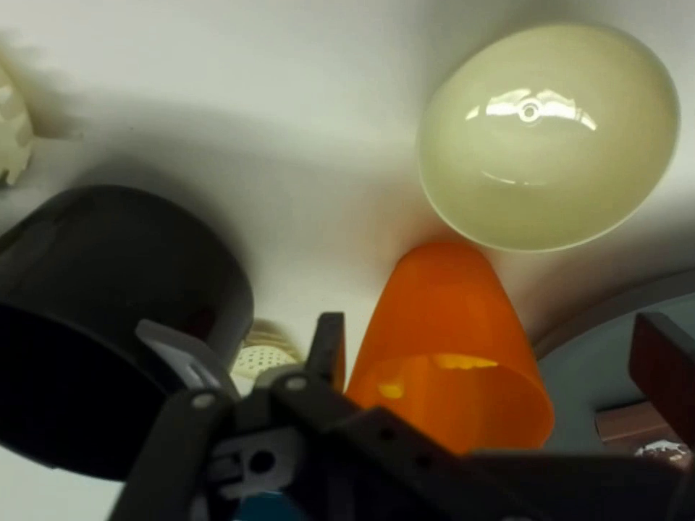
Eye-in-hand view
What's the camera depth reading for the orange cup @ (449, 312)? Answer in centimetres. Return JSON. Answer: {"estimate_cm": 20.0}
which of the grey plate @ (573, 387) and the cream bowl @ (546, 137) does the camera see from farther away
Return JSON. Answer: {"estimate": "grey plate"}
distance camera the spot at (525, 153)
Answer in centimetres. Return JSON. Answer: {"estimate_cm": 19.2}
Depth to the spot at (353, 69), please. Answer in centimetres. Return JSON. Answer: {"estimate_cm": 20.0}
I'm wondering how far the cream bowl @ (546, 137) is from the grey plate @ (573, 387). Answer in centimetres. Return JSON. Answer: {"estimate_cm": 15.6}
